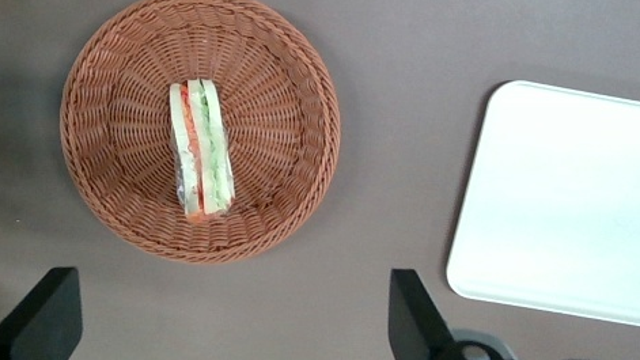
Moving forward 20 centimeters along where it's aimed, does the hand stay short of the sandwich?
yes
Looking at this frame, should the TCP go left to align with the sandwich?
yes
